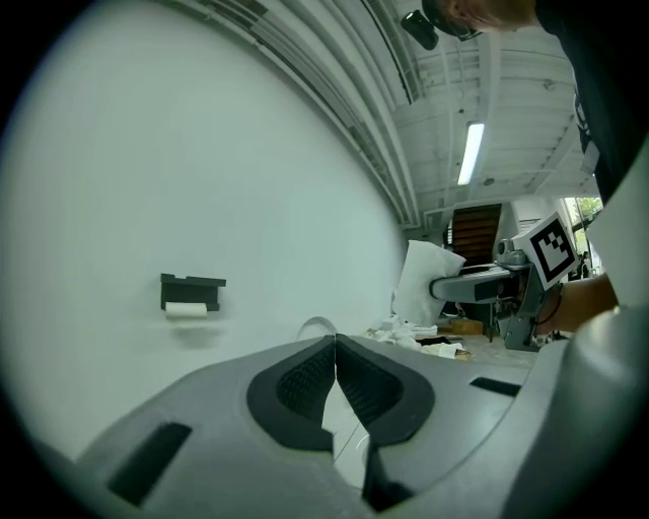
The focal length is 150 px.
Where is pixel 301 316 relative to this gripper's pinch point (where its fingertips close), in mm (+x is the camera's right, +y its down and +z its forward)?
(-140, 236, 634)

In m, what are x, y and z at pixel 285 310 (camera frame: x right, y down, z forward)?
(-0.193, 0.232, 0.665)

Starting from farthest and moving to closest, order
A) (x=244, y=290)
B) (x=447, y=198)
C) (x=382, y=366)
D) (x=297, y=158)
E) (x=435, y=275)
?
(x=447, y=198)
(x=297, y=158)
(x=244, y=290)
(x=435, y=275)
(x=382, y=366)

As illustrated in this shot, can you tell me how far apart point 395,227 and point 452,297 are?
313.8 cm

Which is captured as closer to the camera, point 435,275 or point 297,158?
point 435,275

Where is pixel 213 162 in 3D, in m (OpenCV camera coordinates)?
(-0.417, -0.356, 0.424)

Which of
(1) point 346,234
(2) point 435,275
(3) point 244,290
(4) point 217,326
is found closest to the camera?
(2) point 435,275

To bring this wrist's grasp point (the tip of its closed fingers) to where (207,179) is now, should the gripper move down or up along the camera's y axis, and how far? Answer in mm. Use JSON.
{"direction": "up", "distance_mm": 332}

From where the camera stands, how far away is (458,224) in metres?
3.041

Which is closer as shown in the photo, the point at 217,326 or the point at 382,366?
the point at 382,366

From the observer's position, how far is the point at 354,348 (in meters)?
0.090

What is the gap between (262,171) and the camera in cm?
60.2

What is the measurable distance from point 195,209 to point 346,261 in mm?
966

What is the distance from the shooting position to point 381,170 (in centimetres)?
187.7

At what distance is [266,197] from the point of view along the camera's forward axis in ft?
2.038

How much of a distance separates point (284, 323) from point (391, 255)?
217.1 cm

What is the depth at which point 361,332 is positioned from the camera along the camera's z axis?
1.277 meters

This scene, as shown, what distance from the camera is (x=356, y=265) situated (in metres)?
1.287

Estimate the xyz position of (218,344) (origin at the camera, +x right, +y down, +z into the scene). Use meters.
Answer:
(-0.370, 0.286, 0.414)

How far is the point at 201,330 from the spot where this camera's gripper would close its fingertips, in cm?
51.7

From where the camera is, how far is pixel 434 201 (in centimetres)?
277.6

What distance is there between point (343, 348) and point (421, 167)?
113.19 inches

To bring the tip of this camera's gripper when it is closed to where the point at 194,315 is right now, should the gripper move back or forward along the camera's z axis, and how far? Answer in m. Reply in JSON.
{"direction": "forward", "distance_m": 0.202}

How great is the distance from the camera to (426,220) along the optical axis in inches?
133.97

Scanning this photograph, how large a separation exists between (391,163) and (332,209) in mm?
1266

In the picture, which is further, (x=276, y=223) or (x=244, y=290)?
(x=276, y=223)

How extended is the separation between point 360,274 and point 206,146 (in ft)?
4.332
